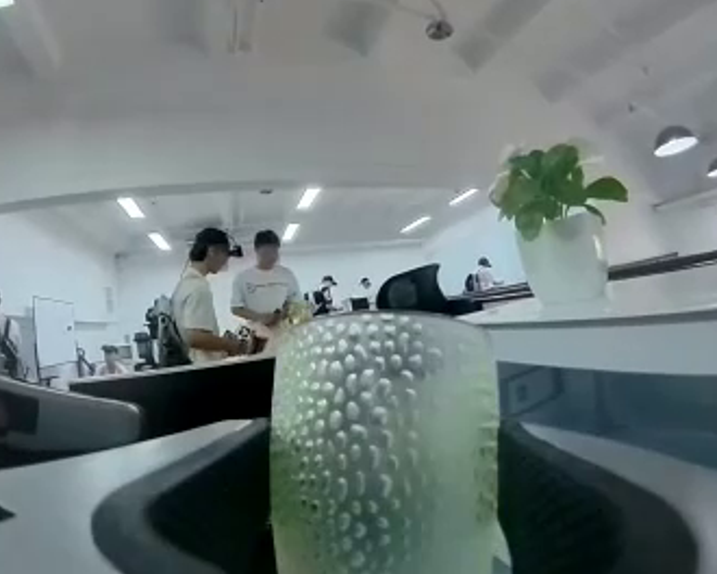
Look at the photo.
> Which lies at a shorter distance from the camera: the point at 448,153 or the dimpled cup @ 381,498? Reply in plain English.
The nearer one is the dimpled cup @ 381,498.
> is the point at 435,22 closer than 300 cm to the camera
yes
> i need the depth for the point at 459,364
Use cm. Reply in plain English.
I'd estimate 8.0 cm.
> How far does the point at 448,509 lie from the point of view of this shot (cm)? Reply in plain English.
Somewhere near 7.0 cm.
